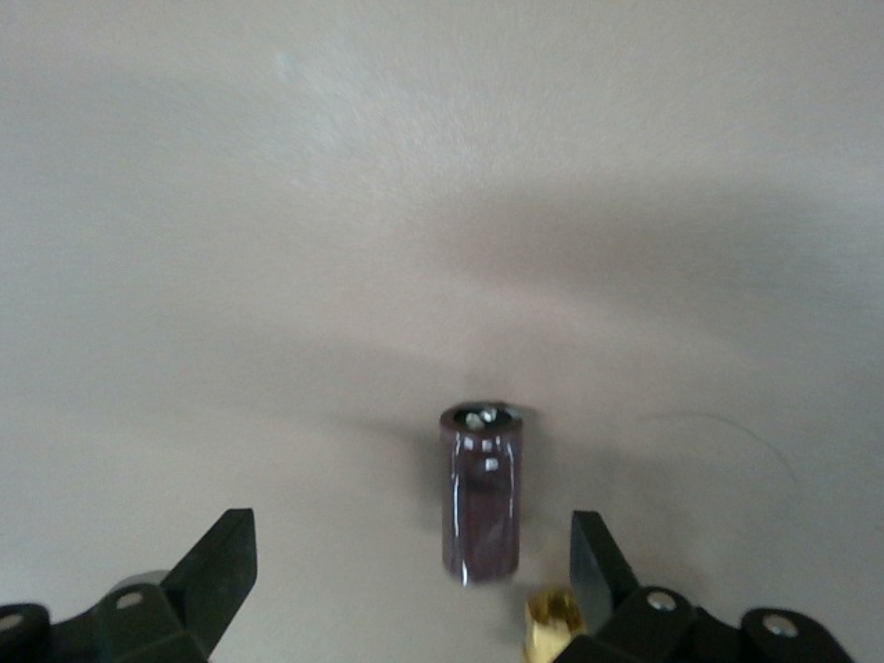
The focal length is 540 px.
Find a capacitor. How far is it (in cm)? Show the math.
Location: (481, 507)
Opposite edges: (481, 402), (481, 583)
Size in pixels = 583 - 402 = 181 px
Actual size: about 6.5 cm
Depth = focal length * actual size / size in pixels = 540 * 6.5 / 181 = 19.4 cm
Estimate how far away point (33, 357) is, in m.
0.238
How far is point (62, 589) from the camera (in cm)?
27.2
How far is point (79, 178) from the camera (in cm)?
21.1
